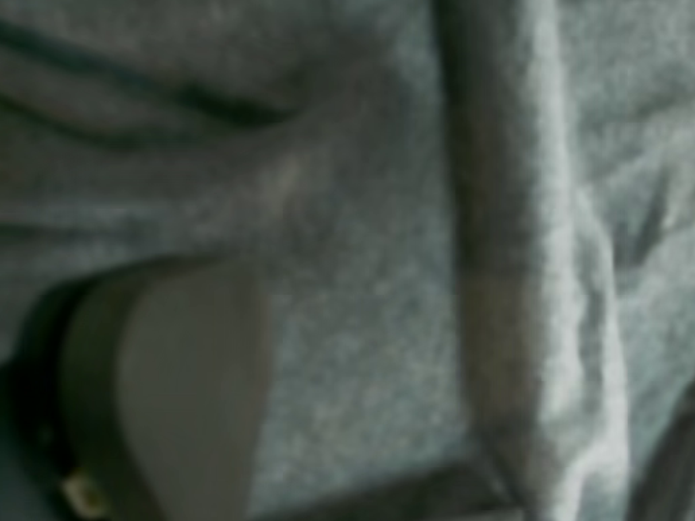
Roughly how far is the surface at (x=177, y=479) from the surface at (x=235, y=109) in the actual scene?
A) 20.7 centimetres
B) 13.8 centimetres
B
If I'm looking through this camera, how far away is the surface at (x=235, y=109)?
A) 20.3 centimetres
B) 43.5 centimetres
A
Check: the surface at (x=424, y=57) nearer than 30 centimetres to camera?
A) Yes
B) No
A
